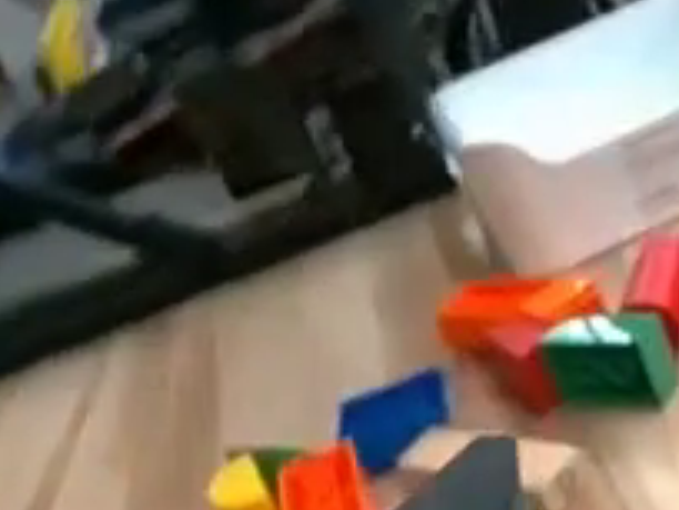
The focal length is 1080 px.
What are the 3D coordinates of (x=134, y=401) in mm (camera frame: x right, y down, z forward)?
(-111, 83, 635)

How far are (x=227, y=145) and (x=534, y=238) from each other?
6.83 inches

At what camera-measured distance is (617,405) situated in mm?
417

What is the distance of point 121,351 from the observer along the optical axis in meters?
0.721

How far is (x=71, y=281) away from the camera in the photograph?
0.831 m

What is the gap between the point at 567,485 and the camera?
375 millimetres

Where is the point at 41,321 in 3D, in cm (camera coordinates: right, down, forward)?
(-19.7, 4.6, 78.0)

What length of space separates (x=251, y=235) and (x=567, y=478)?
1.322 feet

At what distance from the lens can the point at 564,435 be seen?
0.417 m

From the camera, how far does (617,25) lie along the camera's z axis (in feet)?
2.087

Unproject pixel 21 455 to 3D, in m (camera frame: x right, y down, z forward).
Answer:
(-0.172, 0.112, 0.636)

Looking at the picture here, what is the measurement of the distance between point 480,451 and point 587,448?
0.314 meters

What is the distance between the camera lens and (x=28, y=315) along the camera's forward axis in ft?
2.631

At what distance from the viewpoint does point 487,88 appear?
0.637m

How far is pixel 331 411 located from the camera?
1.710ft

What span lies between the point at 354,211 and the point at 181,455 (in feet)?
0.808
